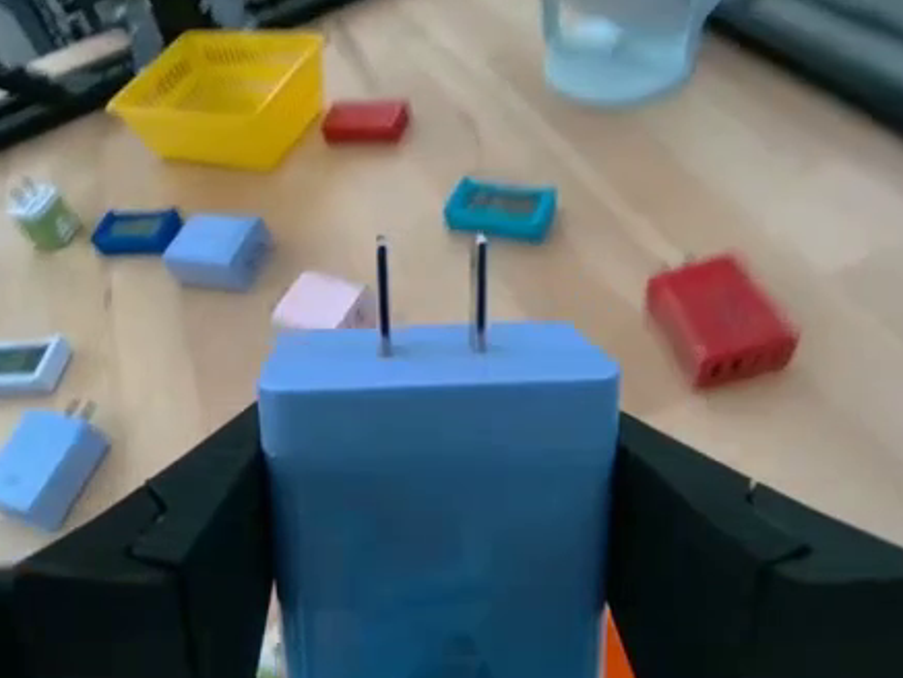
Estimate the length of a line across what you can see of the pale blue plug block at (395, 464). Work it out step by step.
True span ≈ 4.3 cm
Opposite edges: (267, 464), (614, 464)
Span in pixels = 614 − 267 = 347 px
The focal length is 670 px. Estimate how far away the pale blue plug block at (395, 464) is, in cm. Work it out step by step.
Distance = focal length × true span ÷ span in pixels = 670 × 4.3 ÷ 347 = 8.3 cm
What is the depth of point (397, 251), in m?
0.430
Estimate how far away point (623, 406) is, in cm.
32.2
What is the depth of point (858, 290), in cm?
33.0
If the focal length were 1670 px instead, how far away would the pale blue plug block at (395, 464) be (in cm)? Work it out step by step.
Distance = focal length × true span ÷ span in pixels = 1670 × 4.3 ÷ 347 = 20.7 cm
